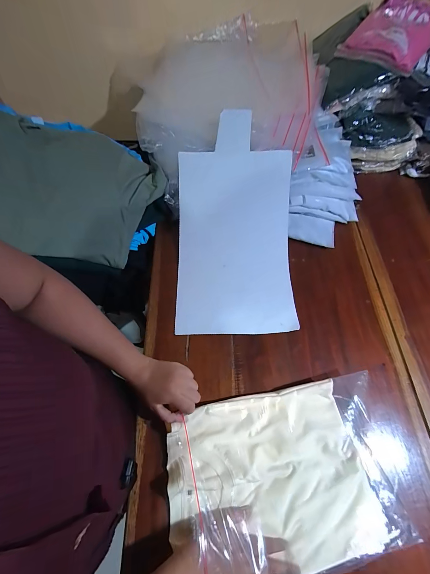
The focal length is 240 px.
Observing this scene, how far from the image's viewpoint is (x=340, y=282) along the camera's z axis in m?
0.622

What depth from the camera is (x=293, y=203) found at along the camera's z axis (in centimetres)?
66.1

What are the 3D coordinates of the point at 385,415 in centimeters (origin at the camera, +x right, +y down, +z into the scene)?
(34.7, 26.4, 46.2)

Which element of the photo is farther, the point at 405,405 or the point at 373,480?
the point at 405,405

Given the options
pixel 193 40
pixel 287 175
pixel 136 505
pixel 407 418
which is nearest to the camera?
pixel 136 505

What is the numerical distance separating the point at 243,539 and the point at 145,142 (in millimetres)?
840

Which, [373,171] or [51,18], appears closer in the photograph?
[51,18]

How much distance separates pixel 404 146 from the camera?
0.757 m

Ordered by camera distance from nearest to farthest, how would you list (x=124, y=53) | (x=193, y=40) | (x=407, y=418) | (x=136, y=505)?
(x=136, y=505), (x=407, y=418), (x=193, y=40), (x=124, y=53)

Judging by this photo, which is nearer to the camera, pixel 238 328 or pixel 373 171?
pixel 238 328

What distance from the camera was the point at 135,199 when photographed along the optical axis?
2.103ft

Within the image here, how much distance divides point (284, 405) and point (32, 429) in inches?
16.11

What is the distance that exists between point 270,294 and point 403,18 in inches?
32.43

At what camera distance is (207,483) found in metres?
0.383

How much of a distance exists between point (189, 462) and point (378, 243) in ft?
2.359

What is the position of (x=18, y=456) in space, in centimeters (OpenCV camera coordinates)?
(-12.7, 11.1, 15.4)

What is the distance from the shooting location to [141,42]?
0.808m

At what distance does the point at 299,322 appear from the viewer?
1.804ft

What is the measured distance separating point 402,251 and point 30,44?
1.213 metres

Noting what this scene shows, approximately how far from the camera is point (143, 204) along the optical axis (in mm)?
650

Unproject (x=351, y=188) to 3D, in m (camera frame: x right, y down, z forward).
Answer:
(0.367, -0.255, 0.667)

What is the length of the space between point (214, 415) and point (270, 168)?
59.3cm

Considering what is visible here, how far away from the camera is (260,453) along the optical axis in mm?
413
